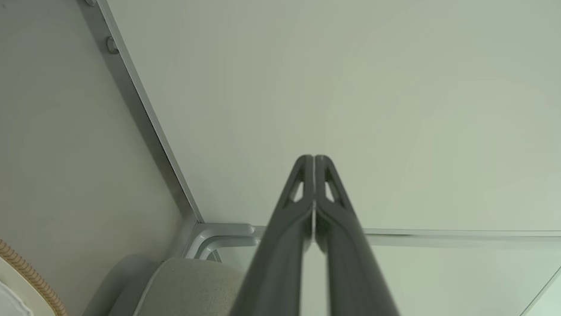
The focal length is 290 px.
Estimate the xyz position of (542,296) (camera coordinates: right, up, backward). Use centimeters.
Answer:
(84.1, -44.9, -85.2)

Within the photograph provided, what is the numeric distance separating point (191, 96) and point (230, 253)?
56.0cm

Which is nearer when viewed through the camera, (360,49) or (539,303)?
(360,49)

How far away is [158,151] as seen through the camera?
83.2 centimetres

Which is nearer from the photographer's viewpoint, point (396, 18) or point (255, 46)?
point (396, 18)

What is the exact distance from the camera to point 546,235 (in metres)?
0.69

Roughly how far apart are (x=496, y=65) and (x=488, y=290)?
2.541ft

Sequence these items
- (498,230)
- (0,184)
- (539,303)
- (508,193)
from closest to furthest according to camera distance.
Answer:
(0,184)
(508,193)
(498,230)
(539,303)

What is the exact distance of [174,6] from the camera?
522mm

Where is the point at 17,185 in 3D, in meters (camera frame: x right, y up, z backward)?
(-0.411, -0.043, -0.473)

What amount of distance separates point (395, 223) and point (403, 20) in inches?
20.79

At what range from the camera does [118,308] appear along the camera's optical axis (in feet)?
2.10

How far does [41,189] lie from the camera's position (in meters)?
0.51

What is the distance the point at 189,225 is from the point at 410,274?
735 millimetres

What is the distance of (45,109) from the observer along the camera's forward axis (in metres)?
0.52

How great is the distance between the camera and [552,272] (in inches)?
30.60

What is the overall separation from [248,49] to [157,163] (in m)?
0.45

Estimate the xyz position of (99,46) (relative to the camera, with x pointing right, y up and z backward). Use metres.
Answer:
(-0.380, 0.235, -0.625)

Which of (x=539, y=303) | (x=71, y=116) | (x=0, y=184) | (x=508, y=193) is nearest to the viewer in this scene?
(x=0, y=184)

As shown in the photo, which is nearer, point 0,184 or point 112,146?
point 0,184

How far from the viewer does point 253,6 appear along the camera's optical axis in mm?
499

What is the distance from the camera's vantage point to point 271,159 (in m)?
0.71

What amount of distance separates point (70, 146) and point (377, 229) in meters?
0.74
